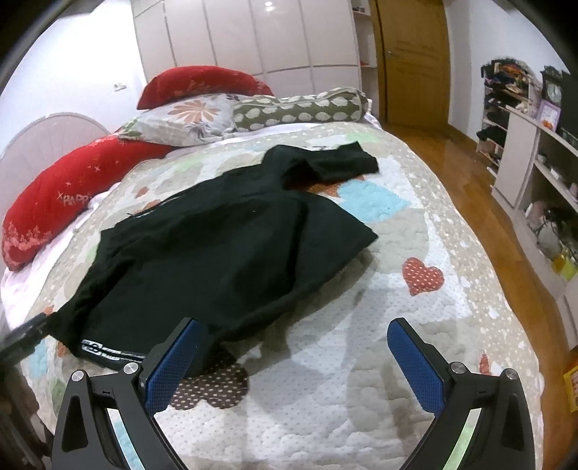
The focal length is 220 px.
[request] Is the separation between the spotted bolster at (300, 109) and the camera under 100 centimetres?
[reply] Yes.
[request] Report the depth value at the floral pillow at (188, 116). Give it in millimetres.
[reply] Approximately 584 millimetres.
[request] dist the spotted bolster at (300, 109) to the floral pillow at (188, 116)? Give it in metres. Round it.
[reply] Approximately 0.38 metres.
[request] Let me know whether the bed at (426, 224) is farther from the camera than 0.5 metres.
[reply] No.
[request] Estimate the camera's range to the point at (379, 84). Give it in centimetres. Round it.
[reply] Approximately 187 centimetres.
